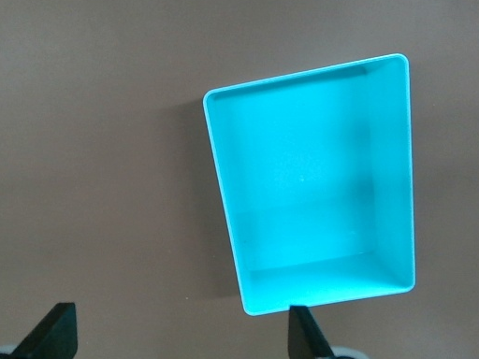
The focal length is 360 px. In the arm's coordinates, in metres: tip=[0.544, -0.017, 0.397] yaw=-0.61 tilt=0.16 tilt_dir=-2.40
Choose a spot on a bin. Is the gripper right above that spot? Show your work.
Bin: pixel (311, 180)
Spot straight below the gripper: (209, 149)
Gap right in the picture ≈ 0.156 m
Gap up in the picture ≈ -0.049 m
Picture right, in the arm's axes = (cos(yaw), sin(yaw)) = (cos(-0.61), sin(-0.61)) = (0.820, -0.573)
Picture up, in the arm's axes = (-sin(yaw), cos(yaw)) = (0.573, 0.820)
Move = gap right × picture right + gap up × picture up = 0.156 × (0.820, -0.573) + (-0.049) × (0.573, 0.820) = (0.100, -0.130) m
Target = tip + move = (0.544, -0.017) + (0.100, -0.130) = (0.644, -0.147) m
Length of the move = √(0.100² + (-0.130)²) = 0.164 m
Lined up (within 0.02 m)? 0.164 ≥ 0.02, so no
